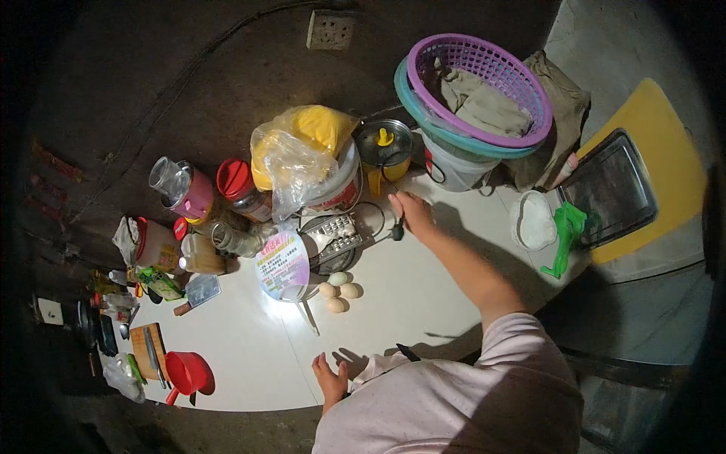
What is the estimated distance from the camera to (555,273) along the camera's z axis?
51.8 centimetres

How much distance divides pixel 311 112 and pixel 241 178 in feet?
0.82

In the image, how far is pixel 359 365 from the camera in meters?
0.53

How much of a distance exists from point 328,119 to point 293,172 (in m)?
0.14

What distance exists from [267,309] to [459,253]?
56.4cm

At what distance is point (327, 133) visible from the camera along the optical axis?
0.48 m

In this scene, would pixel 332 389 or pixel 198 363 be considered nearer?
pixel 332 389

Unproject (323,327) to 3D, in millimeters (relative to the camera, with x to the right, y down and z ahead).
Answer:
(-126, 300, 600)

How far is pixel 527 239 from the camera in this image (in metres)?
0.58

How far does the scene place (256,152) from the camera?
43.1cm

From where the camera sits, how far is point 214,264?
0.63 metres

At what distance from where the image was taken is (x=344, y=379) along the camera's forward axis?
44.7 cm

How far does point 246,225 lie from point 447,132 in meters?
0.66

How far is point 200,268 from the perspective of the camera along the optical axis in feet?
1.87

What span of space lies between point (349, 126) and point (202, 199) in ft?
1.50

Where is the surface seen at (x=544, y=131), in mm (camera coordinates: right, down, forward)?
(343, -176, 327)

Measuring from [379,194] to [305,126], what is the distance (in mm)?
281

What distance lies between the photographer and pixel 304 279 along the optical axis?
584 millimetres

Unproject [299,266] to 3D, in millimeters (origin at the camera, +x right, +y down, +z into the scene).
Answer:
(-183, 120, 594)
